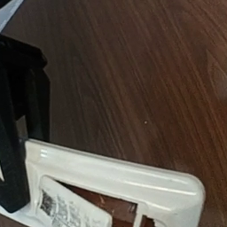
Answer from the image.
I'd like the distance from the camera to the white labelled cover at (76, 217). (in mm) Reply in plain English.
The distance between the lens and the white labelled cover at (76, 217) is 137 millimeters.
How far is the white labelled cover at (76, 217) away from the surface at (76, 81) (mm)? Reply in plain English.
The direct distance between the white labelled cover at (76, 217) and the surface at (76, 81) works out to 354 millimeters.
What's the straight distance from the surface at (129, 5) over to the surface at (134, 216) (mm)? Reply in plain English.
A straight line from the surface at (129, 5) to the surface at (134, 216) would be 352 millimeters long.
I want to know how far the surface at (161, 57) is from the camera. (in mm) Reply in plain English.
By my estimate, the surface at (161, 57) is 367 millimeters from the camera.
